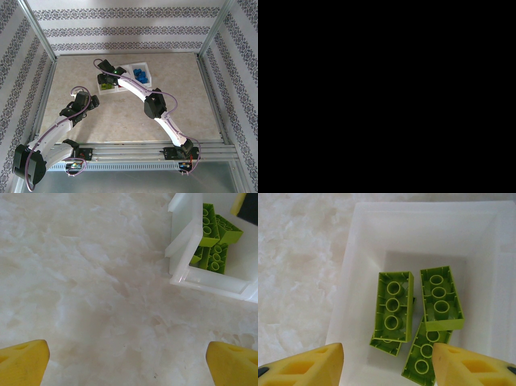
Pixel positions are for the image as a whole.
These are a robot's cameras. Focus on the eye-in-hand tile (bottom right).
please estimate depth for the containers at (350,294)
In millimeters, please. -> Looks like 130mm.
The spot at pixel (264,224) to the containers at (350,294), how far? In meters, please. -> Somewhere around 0.254m.
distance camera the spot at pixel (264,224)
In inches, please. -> Estimated at 10.5in.
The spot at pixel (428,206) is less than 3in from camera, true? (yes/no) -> no
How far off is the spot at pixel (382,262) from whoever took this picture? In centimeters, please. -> I'd estimate 19.8cm.
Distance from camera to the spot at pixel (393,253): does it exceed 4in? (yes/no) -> yes
